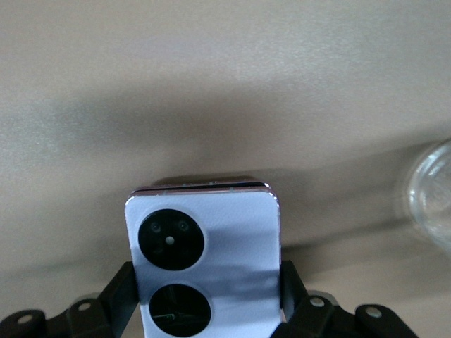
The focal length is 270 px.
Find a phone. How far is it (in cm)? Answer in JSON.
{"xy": [204, 239], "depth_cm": 12.9}
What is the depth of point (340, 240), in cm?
15.5
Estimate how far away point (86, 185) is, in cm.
14.9
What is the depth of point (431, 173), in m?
0.142
